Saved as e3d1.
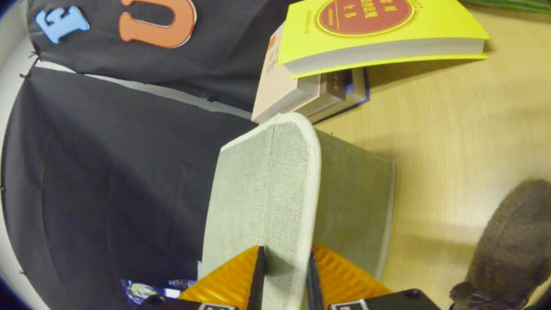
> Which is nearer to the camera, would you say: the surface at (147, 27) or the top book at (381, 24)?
The top book at (381, 24) is closer to the camera.
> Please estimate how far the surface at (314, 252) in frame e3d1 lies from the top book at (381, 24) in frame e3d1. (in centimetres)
The distance is about 27.2 cm.
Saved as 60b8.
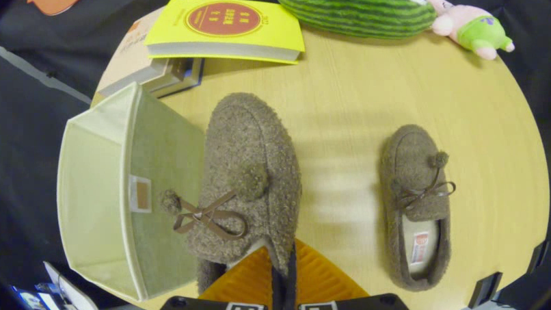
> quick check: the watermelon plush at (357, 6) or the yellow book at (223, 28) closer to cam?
The watermelon plush, it seems.
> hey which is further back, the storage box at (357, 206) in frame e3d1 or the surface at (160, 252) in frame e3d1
The surface at (160, 252) in frame e3d1, by depth.
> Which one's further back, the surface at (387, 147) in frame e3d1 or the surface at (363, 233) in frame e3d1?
The surface at (387, 147) in frame e3d1.
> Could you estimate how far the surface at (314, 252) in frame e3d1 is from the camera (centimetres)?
That's 11.8 cm.
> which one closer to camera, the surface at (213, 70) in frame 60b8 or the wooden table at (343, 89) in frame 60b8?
The wooden table at (343, 89) in frame 60b8 is nearer.
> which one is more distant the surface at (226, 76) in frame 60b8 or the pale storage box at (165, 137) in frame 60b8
The more distant is the surface at (226, 76) in frame 60b8.
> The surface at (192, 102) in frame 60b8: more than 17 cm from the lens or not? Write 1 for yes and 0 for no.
1
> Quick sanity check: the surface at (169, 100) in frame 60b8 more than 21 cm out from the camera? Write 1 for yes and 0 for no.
1
